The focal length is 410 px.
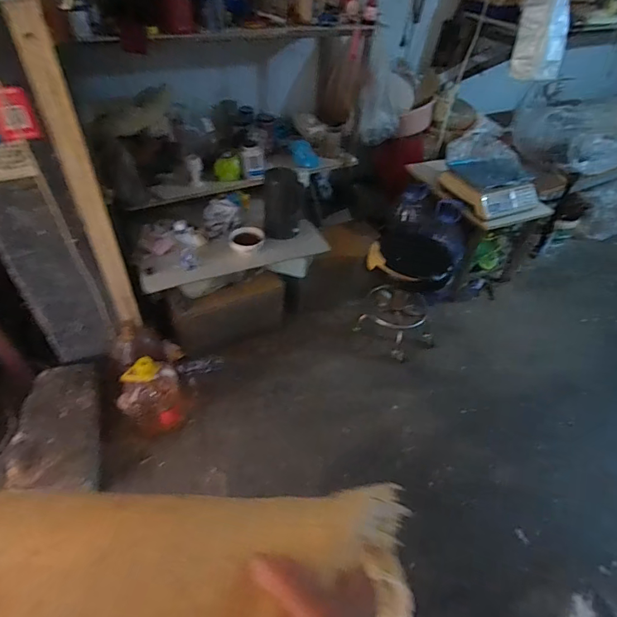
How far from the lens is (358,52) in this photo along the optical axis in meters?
1.644

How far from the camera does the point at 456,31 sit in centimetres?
205.5

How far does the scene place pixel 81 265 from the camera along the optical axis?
123.8cm

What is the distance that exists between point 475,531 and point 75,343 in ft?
4.640

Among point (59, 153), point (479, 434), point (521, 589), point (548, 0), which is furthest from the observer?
point (548, 0)

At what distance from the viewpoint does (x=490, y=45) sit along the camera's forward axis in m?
2.009

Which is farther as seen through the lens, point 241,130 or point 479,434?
point 241,130

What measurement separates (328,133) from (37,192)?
122.2cm

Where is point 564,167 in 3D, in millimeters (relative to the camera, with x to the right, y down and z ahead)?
(1159, -637, 1832)

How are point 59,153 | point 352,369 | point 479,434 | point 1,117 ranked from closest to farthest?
1. point 1,117
2. point 59,153
3. point 479,434
4. point 352,369

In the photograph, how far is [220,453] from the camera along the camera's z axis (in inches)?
51.83

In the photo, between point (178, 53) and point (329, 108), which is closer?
point (178, 53)

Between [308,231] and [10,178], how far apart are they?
2.986 ft

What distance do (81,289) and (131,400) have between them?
387 millimetres

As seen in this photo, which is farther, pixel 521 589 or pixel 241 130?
pixel 241 130

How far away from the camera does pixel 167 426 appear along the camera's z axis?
4.381 ft

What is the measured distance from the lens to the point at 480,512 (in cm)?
125.2

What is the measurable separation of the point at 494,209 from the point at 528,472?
0.982 meters

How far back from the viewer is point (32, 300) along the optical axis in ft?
4.110

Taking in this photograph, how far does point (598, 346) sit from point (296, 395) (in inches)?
54.09

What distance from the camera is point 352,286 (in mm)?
1729

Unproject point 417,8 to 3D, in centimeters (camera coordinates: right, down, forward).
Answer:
(51.7, -143.2, 193.1)

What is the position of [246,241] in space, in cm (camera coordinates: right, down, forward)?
(-22.5, -24.2, 146.8)
